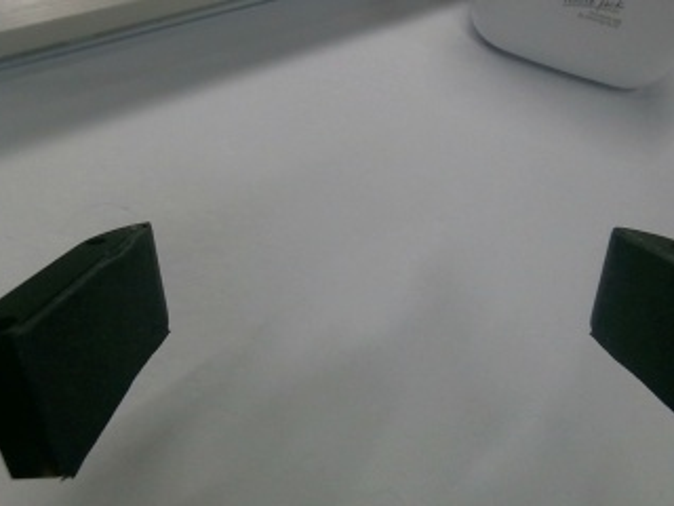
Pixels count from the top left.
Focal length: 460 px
The surface at (243, 258) and the surface at (211, 254) sit about 10 millimetres from each other.
The surface at (211, 254) lies at roughly 142 millimetres from the camera.
The camera is separated from the surface at (281, 367) by 125 millimetres.
The distance from the camera to the surface at (304, 106) is 190 millimetres.
The estimated distance from the surface at (304, 106) to the surface at (500, 469) is 148 millimetres.
